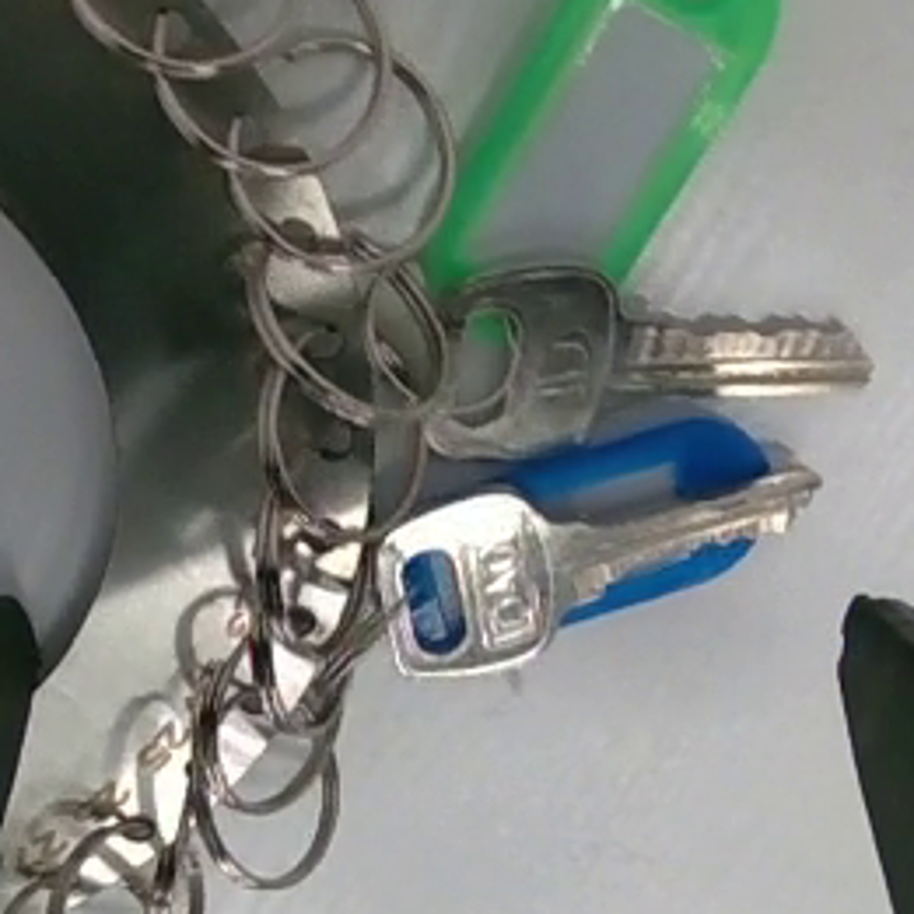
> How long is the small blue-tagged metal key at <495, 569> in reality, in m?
Approx. 0.046 metres
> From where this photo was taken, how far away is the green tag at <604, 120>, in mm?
Approx. 138 millimetres
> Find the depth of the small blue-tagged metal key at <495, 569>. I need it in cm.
Approx. 15.0 centimetres
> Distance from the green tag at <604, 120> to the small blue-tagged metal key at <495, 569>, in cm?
Approx. 4.9 centimetres
